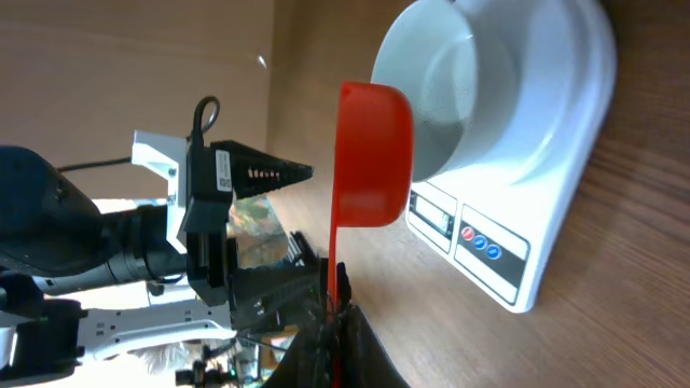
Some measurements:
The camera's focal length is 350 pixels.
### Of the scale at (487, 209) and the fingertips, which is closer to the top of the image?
The scale at (487, 209)

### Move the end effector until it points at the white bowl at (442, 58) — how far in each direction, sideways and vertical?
Right: 7.7 cm, up: 5.4 cm

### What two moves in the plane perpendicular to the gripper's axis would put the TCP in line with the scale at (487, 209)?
Right: 10.8 cm, down: 4.9 cm

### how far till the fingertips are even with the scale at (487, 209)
16.3 cm

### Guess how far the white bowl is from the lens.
27.1 cm

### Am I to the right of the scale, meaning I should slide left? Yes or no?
No

